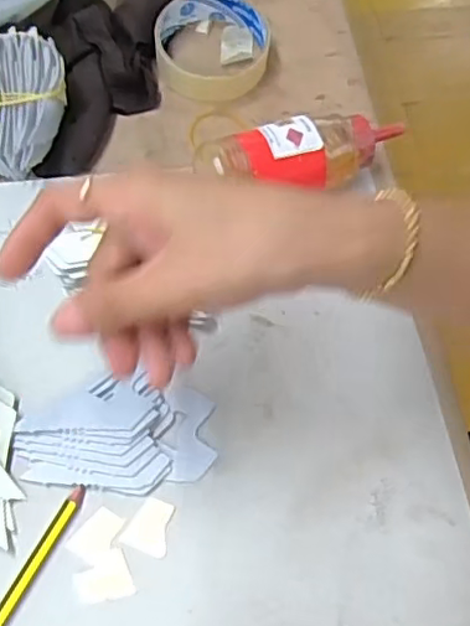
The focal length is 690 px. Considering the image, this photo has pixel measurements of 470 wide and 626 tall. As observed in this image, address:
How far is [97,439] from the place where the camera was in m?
0.369

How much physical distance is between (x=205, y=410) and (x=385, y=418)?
0.103 m

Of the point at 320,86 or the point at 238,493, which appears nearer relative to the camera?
the point at 238,493

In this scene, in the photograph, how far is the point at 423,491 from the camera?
0.378m

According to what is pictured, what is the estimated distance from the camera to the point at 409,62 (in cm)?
161.5

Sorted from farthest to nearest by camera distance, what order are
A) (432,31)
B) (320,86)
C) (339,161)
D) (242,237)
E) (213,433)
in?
(432,31) → (320,86) → (339,161) → (213,433) → (242,237)

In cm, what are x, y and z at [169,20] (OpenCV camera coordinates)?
(-4.9, -21.7, 52.5)

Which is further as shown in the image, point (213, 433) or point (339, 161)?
point (339, 161)

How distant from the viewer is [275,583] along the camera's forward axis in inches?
13.85

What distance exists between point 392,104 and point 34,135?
1259 millimetres

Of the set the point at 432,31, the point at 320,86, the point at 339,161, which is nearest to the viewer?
the point at 339,161

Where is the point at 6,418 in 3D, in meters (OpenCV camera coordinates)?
(-0.126, 0.058, 0.373)

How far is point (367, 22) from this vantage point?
166.6cm

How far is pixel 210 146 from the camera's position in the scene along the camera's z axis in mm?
430

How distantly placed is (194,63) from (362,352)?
0.270 meters

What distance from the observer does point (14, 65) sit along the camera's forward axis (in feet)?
1.464

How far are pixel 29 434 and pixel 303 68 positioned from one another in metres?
0.340

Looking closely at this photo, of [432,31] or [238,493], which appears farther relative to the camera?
[432,31]

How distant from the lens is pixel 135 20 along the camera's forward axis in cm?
49.5

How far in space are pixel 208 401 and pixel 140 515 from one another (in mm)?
75

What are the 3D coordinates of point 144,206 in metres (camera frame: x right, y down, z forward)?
(-0.036, -0.042, 0.274)

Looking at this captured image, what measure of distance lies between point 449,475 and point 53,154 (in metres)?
0.325

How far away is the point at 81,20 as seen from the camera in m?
0.490
